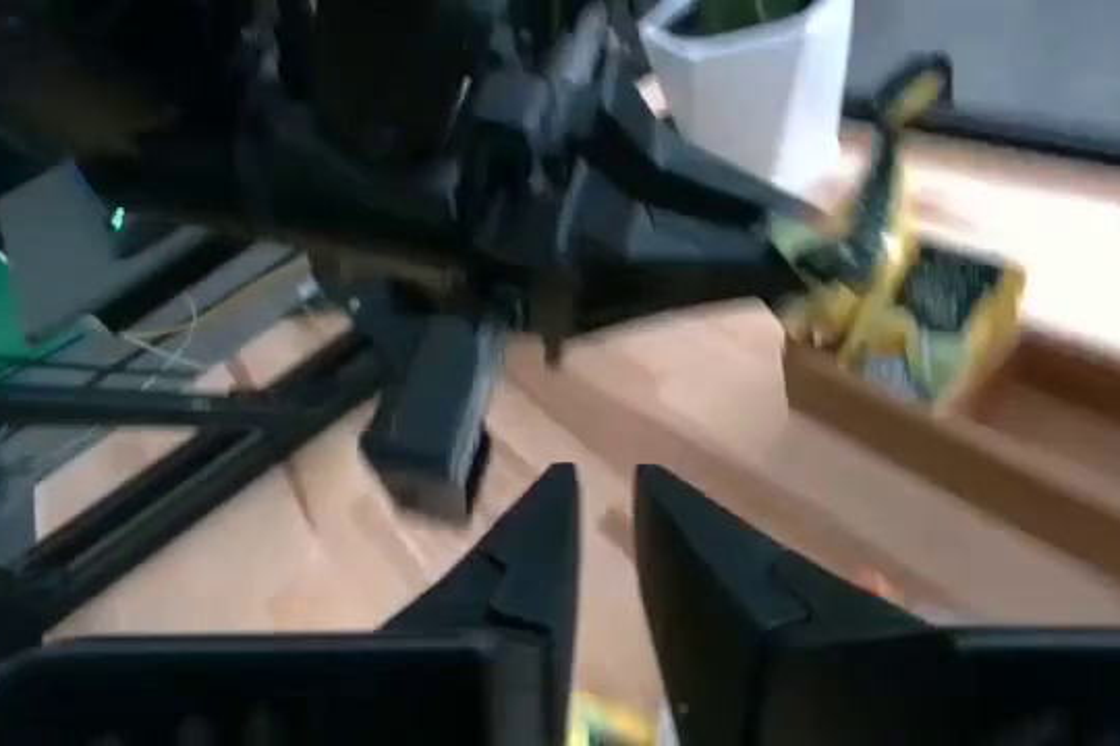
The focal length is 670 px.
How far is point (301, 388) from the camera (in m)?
0.517
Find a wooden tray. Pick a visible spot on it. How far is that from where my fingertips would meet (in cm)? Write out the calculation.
Where the fingertips would meet: pixel (615, 489), depth ~ 10.9 cm
Wooden tray: pixel (1062, 446), depth ~ 31.6 cm
Ahead = object depth - fingertip depth = 31.6 - 10.9 = 20.7 cm
Right of the fingertips ~ 23.3 cm
Down from the fingertips ~ 1.6 cm
Straight-line distance = sqrt(ahead**2 + right**2 + down**2) = sqrt(20.7**2 + 23.3**2 + 1.6**2) = 31.2 cm
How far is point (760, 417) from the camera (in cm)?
39.4
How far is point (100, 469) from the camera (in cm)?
55.4
